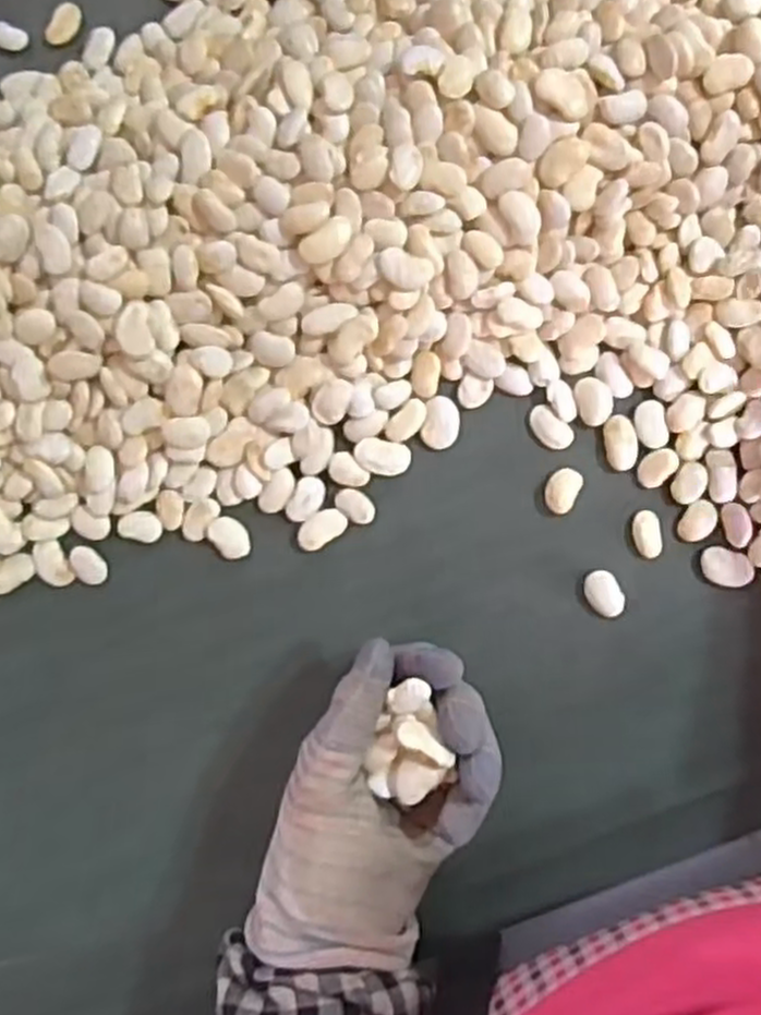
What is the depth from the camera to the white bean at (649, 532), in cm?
42.9
